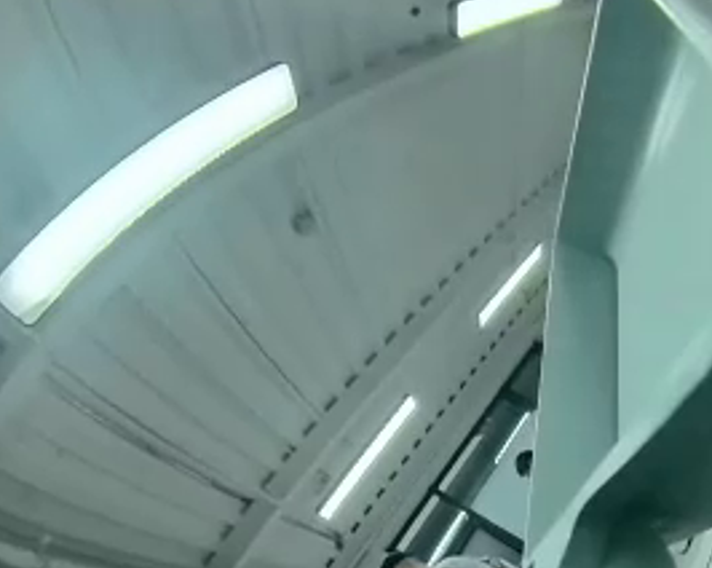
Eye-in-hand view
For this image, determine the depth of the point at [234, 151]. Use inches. Depth: 69.7 inches.
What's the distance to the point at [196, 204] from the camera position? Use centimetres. It's roughly 174.5 centimetres from the lens.
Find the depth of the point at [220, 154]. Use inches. That's 62.4 inches.
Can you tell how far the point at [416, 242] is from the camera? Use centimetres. The depth is 302.5 centimetres.
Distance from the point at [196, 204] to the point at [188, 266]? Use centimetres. About 32.8 centimetres apart.
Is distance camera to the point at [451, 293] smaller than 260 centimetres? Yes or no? no
